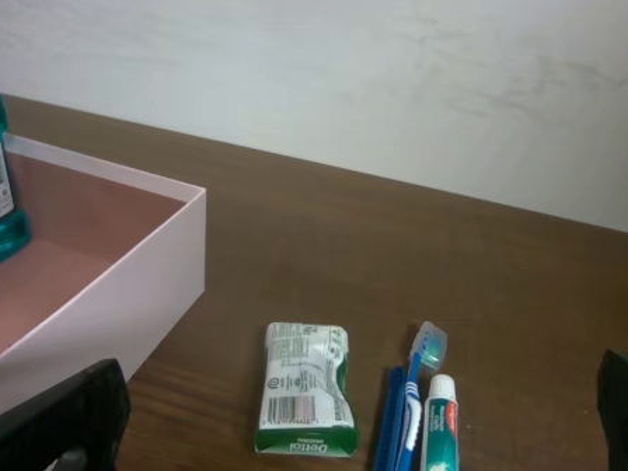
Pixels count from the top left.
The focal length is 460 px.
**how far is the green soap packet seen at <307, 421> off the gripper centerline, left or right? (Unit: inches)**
0.8 inches left.

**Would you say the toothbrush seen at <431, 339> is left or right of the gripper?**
Right.

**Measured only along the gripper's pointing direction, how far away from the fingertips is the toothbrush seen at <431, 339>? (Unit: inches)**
8.0 inches.

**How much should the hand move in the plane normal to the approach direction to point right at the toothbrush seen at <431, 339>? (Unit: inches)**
2.5 inches right, 6.1 inches down.

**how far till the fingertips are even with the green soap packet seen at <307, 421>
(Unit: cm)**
10.4 centimetres.

